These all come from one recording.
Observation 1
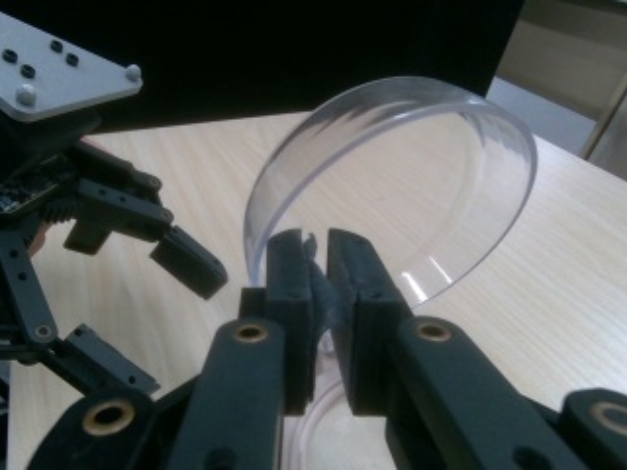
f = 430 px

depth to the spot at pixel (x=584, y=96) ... 69.7 inches
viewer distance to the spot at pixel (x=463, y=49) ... 48.5 inches
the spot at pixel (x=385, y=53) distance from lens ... 41.1 inches
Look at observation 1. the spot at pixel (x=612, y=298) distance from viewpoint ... 13.2 inches
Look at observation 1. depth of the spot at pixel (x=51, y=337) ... 5.6 inches
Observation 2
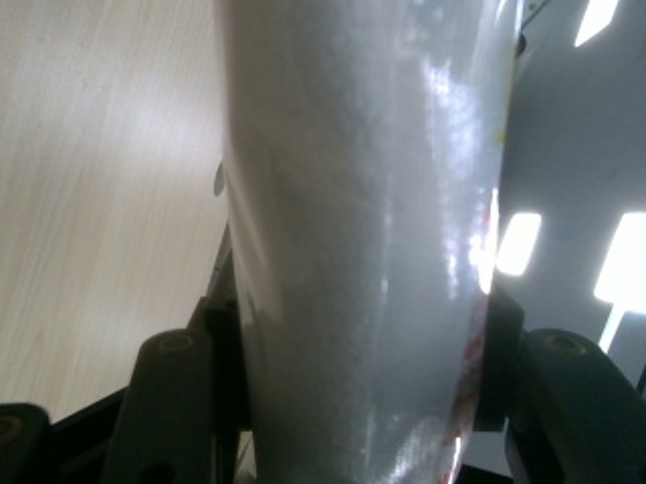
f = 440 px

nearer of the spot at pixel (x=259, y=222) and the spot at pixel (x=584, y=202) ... The spot at pixel (x=259, y=222)
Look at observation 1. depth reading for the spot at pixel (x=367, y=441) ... 8.6 inches
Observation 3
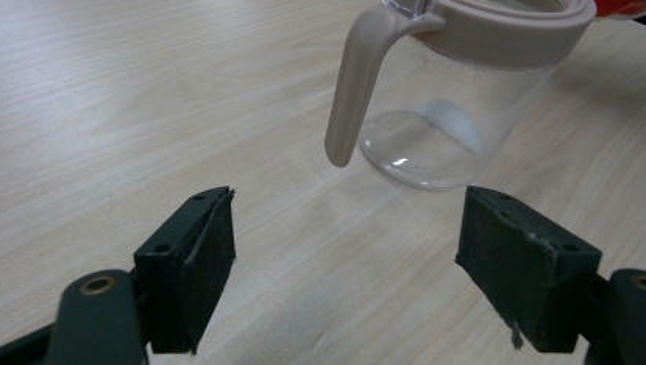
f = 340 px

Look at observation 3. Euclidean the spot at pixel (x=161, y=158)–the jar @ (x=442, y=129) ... 5.7 inches
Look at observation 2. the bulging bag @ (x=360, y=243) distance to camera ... 2.5 inches
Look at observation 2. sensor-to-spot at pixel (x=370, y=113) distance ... 2.3 inches
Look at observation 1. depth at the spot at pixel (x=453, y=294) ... 12.5 inches
